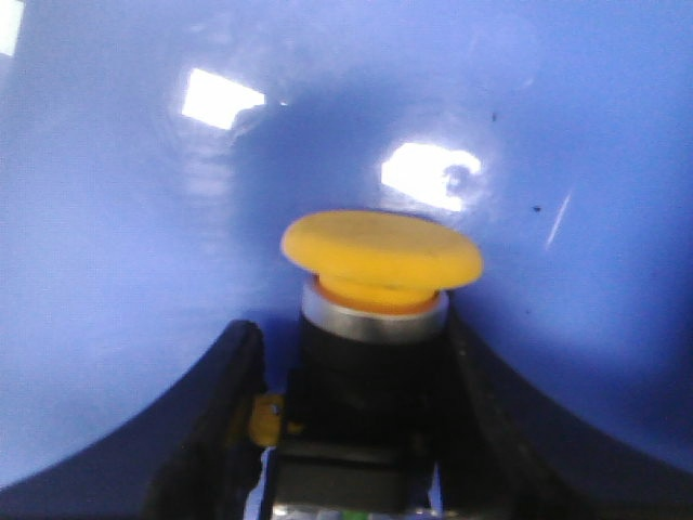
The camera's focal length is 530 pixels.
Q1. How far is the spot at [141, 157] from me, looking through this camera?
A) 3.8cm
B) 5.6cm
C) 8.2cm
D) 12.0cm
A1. D

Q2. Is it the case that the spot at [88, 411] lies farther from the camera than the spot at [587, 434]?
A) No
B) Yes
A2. B

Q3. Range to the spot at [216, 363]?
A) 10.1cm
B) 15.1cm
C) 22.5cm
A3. A

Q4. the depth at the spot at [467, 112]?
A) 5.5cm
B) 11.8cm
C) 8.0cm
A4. B

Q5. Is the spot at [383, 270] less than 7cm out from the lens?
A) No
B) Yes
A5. A

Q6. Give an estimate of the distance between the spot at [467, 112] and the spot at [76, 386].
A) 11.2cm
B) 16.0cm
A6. A

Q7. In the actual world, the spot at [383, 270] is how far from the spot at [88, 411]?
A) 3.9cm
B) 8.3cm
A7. B

